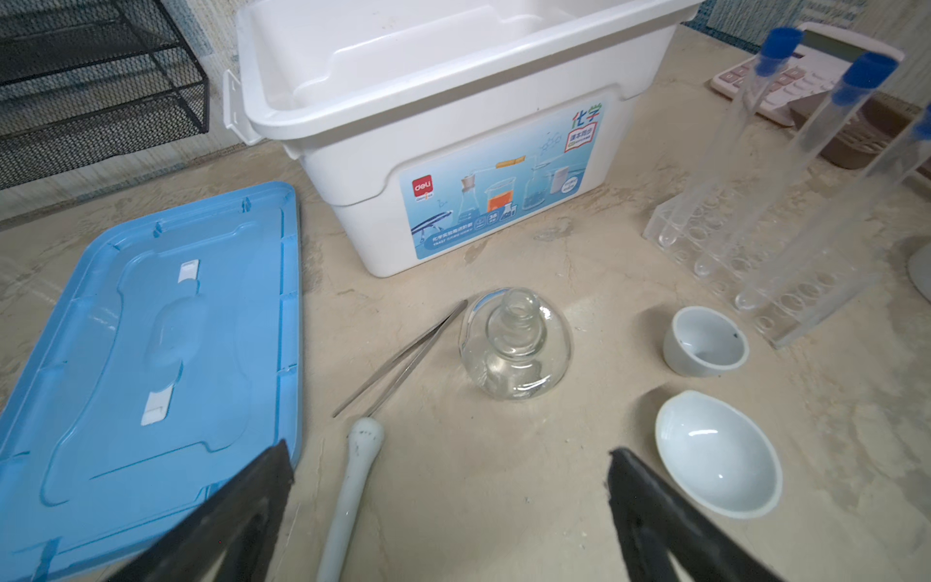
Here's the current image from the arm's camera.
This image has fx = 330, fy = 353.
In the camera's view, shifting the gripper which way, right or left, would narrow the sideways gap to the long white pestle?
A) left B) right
A
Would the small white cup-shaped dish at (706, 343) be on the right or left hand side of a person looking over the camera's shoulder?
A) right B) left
A
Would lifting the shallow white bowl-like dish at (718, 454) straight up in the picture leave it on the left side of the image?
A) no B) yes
A
